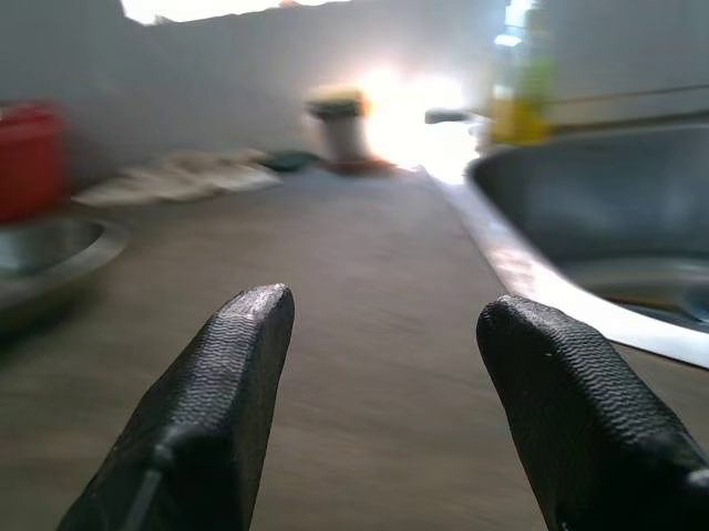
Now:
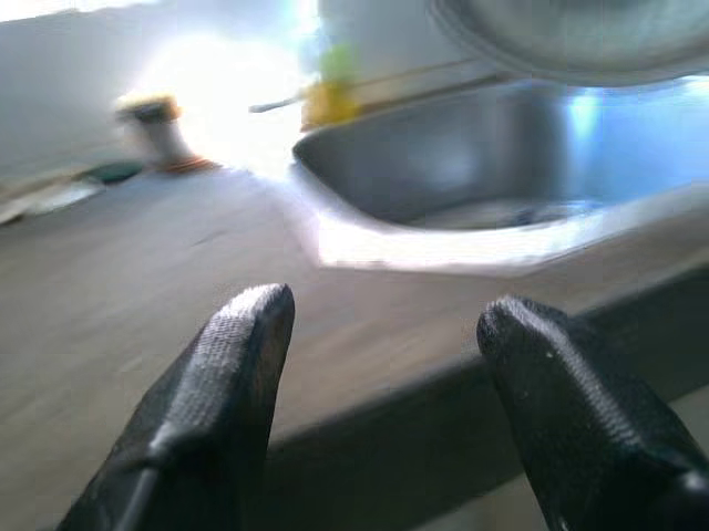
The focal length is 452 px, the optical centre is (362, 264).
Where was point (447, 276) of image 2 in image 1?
hidden
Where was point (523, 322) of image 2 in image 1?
on the gripper
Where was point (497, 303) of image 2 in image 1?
on the gripper
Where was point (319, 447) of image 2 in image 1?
out of view
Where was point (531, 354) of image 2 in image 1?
on the gripper
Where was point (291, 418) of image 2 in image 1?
out of view
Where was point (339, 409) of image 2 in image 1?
out of view
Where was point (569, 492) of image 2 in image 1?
on the gripper
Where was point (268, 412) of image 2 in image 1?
on the gripper
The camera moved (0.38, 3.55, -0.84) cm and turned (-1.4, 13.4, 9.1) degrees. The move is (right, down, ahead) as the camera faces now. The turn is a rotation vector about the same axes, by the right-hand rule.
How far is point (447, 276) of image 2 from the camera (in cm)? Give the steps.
Match in image 1: hidden, so can't triangulate
Estimated depth: about 17.9 cm
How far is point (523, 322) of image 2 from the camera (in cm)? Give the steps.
Match in image 1: it moves with the camera, so can't triangulate
Estimated depth: about 8.4 cm
